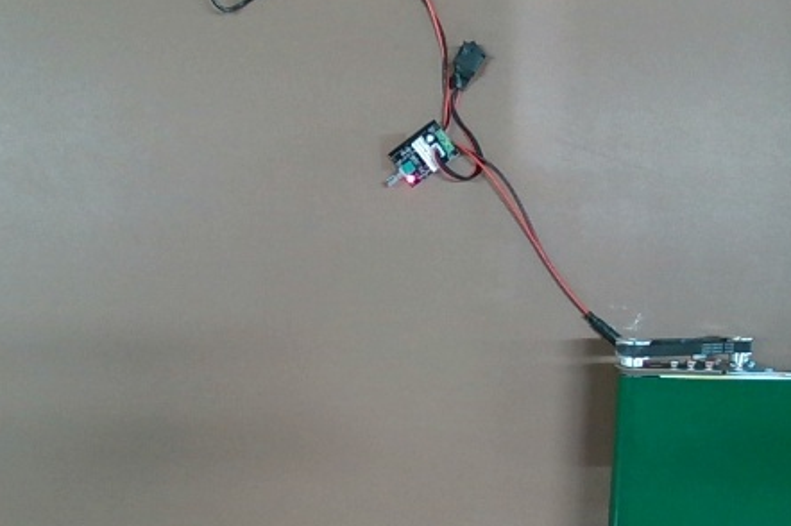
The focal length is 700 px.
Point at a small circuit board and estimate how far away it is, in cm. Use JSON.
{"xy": [417, 158], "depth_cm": 58.8}
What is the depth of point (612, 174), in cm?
60.0
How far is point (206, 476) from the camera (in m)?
0.632
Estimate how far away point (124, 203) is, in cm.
60.0
